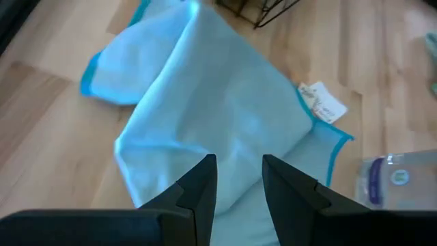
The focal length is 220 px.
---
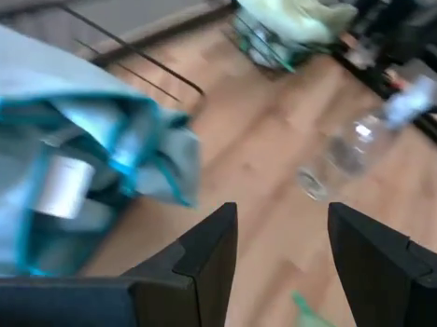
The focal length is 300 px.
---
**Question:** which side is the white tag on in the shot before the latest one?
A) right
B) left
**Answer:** A

